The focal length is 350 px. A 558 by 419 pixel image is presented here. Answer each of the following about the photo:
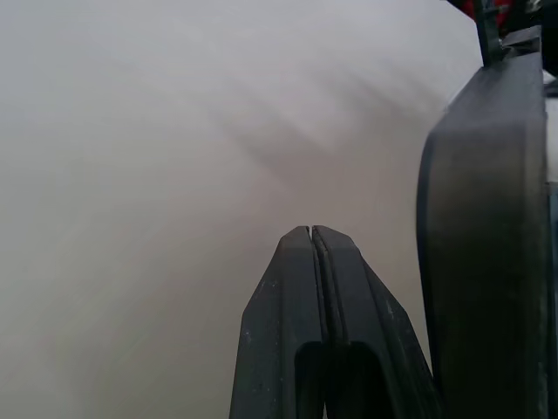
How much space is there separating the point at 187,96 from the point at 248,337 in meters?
0.126

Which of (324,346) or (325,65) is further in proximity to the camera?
(325,65)

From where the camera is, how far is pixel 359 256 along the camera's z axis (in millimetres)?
76

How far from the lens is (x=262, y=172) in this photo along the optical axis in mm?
145

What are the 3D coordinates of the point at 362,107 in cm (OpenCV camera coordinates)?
(5.1, -6.3, 21.0)

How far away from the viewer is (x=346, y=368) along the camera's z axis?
0.060 meters

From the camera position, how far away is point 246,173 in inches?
5.54

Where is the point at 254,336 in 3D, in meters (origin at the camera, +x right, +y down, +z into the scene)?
(-0.004, 0.022, 0.061)

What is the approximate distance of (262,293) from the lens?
6.8cm

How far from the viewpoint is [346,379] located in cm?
6.1

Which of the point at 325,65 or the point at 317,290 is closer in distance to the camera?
the point at 317,290

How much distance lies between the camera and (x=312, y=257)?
74mm

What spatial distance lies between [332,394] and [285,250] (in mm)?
30

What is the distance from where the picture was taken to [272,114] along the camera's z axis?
16.9 cm

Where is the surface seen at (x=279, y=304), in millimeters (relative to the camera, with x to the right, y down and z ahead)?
(0, 18, 65)

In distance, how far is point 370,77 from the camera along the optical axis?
0.793 feet

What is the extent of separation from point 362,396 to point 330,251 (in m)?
0.028

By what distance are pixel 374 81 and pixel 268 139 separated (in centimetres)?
12.1

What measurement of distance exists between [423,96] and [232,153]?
18.2 centimetres
